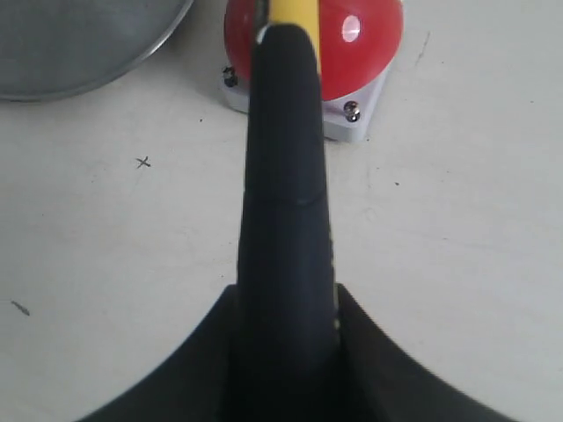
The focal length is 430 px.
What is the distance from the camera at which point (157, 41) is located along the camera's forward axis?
0.257 metres

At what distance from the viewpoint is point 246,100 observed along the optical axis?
239mm

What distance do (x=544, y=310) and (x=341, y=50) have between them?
15.8 cm

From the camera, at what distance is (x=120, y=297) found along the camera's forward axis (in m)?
0.237

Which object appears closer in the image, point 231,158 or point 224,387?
point 224,387

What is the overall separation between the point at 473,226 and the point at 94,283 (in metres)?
0.205

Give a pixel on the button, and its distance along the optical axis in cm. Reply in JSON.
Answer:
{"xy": [364, 36], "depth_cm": 20.1}

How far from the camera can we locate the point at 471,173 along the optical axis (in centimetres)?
23.2

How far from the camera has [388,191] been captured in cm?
23.5

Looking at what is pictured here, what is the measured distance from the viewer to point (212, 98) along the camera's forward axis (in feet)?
0.857

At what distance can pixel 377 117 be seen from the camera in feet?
0.807

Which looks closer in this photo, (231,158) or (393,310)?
(393,310)

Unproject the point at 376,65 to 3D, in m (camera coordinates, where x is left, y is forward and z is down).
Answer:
(-0.046, 0.207, -0.061)

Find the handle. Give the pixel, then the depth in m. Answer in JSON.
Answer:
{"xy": [287, 177], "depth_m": 0.082}

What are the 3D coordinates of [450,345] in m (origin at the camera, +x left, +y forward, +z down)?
(-0.083, 0.212, 0.073)

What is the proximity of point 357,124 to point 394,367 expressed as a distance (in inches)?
6.38

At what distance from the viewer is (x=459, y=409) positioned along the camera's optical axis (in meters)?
0.061

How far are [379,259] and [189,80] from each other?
6.09 inches

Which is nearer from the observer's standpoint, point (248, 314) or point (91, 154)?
point (248, 314)
